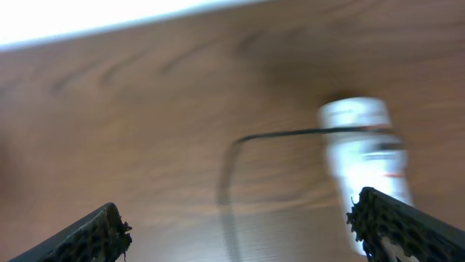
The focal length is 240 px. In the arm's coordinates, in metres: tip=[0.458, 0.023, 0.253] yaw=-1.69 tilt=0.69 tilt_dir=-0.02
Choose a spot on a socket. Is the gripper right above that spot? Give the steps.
Socket: at (363, 148)
Spot straight below the gripper: (245, 198)
Gap right in the image ≈ 0.148 m
Gap up in the image ≈ 0.063 m
Image right, in the arm's axes = (cos(yaw), sin(yaw)) = (cos(-1.69), sin(-1.69)) = (-0.119, -0.993)
Image up, in the arm's axes = (-sin(yaw), cos(yaw)) = (0.993, -0.119)
Move = gap right × image right + gap up × image up = 0.148 × (-0.119, -0.993) + 0.063 × (0.993, -0.119) = (0.045, -0.154) m
Target = tip + move = (0.458, 0.023) + (0.045, -0.154) = (0.503, -0.131) m
Distance to move = √(0.045² + (-0.154)²) = 0.160 m
Lined up (within 0.02 m)? 0.160 ≥ 0.02, so no
